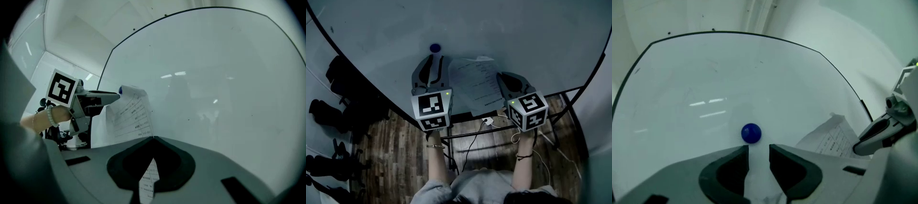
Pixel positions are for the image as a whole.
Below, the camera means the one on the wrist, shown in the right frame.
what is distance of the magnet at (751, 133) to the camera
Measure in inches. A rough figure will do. approximately 5 in
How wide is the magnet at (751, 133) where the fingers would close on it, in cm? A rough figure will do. approximately 3 cm
